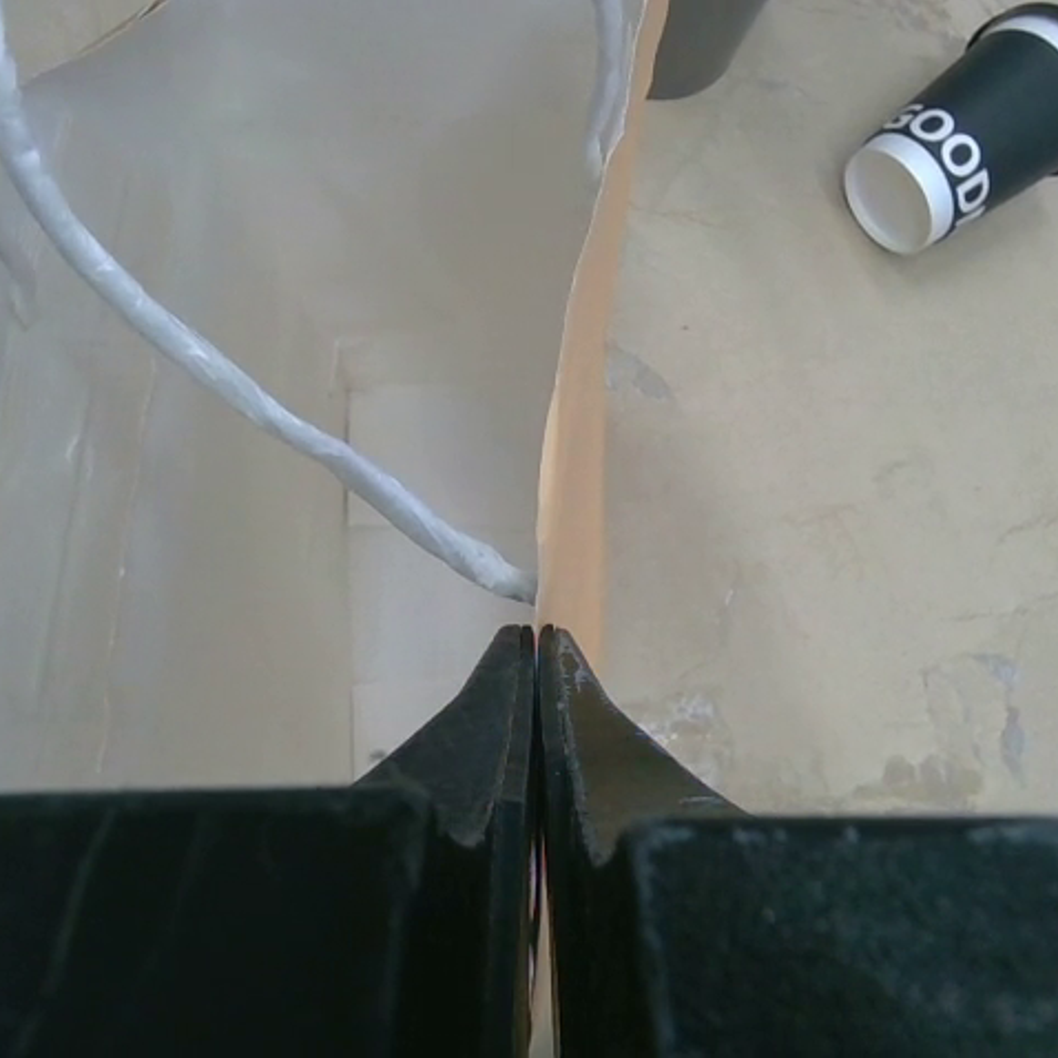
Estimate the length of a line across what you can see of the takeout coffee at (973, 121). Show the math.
Physical size ≈ 7.3 cm
Edge pixels: (935, 82), (1034, 183)
Size in pixels = √((1034 - 935)² + (183 - 82)²) = 141 px
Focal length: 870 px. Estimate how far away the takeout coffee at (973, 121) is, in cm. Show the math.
Distance = focal length × physical size / size in pixels = 870 × 7.3 / 141 = 45.0 cm
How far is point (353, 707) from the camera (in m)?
0.40
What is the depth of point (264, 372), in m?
0.40
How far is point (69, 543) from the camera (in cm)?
38.2
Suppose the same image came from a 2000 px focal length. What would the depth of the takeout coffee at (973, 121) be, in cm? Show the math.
Distance = focal length × physical size / size in pixels = 2000 × 7.3 / 141 = 103.5 cm
